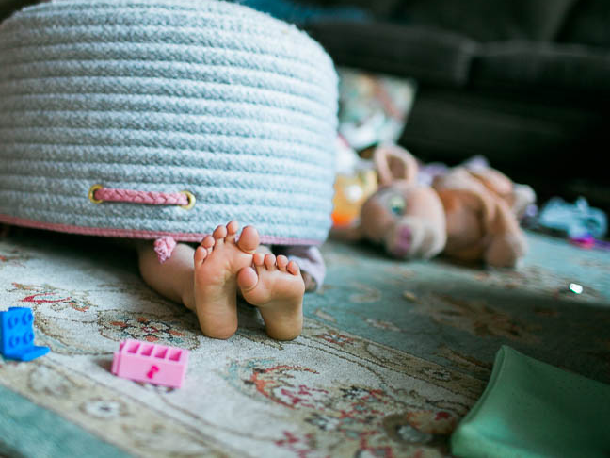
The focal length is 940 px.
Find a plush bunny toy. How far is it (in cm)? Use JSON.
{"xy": [442, 213], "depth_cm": 150.8}
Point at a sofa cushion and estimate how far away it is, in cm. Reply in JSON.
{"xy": [488, 0], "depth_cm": 278.8}
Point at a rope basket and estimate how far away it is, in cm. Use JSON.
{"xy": [161, 121], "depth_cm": 116.9}
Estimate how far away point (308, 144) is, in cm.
124.2
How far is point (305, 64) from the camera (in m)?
1.23
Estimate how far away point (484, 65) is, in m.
2.35
